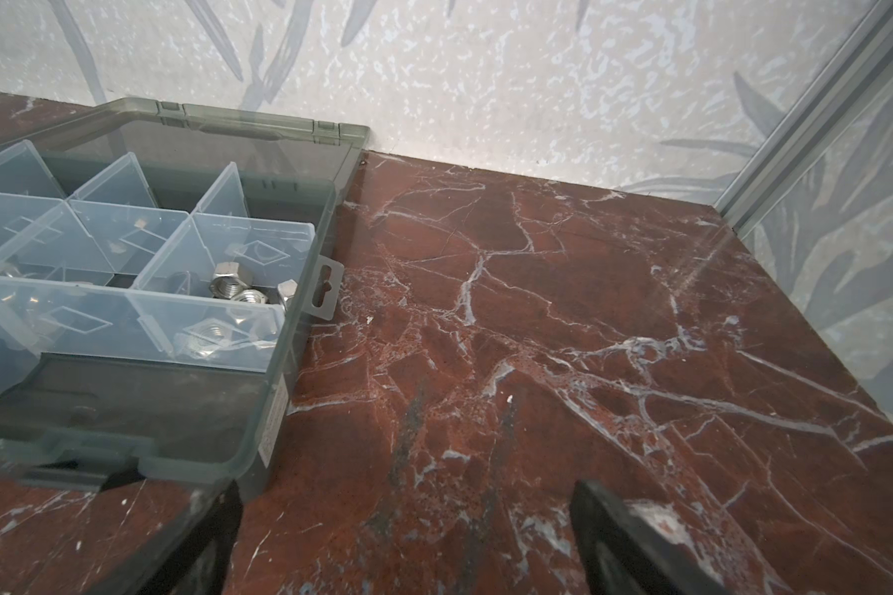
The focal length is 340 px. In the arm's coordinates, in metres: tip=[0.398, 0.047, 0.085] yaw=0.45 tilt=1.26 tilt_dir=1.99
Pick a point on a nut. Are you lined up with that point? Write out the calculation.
Nut: at (232, 279)
Spot straight below the gripper: (384, 556)
Offset right in the picture ≈ -0.102 m
Offset up in the picture ≈ 0.134 m
Picture right, in the arm's axes = (cos(yaw), sin(yaw)) = (cos(0.45), sin(0.45)) = (0.900, 0.435)
Picture up, in the arm's axes = (-sin(yaw), cos(yaw)) = (-0.435, 0.900)
Move = offset right × picture right + offset up × picture up = -0.102 × (0.900, 0.435) + 0.134 × (-0.435, 0.900) = (-0.150, 0.076) m
Goal = tip + move = (0.398, 0.047) + (-0.150, 0.076) = (0.248, 0.123) m
Distance to move = √((-0.150)² + 0.076²) = 0.168 m
Lined up (within 0.02 m)? 0.168 ≥ 0.02, so no
